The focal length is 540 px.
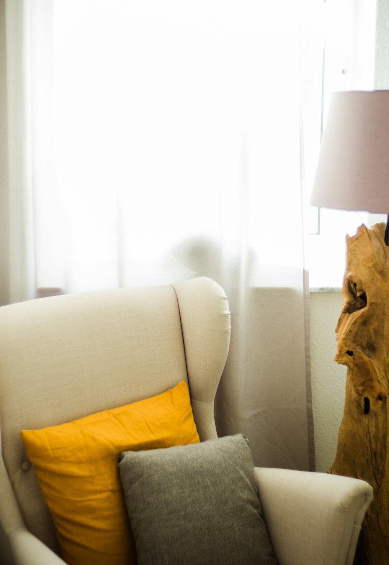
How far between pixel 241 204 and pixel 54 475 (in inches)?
36.8

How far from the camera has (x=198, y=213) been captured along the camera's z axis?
167 centimetres

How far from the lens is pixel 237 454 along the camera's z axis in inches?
51.4

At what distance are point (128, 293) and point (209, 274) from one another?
1.01ft

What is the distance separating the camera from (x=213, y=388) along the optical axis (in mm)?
1513

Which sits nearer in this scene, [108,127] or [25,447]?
[25,447]

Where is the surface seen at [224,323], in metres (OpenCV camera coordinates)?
(0.08, 0.11, 1.44)

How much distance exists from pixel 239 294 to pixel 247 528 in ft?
2.30

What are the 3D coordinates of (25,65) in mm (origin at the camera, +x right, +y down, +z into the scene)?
(-477, -615, 1545)

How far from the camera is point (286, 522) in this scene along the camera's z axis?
4.11 feet

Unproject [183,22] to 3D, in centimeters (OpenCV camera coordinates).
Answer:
(-3, -76, 159)

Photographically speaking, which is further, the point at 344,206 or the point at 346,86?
the point at 346,86

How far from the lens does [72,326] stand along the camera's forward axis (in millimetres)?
1363

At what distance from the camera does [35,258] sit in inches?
64.5

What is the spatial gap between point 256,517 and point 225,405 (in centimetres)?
51

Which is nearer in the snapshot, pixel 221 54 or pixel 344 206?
pixel 344 206

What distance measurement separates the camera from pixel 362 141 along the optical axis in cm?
112

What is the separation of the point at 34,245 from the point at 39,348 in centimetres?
44

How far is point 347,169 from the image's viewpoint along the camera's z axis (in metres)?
1.14

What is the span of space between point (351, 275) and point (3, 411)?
0.89m

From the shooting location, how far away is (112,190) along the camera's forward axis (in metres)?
1.63
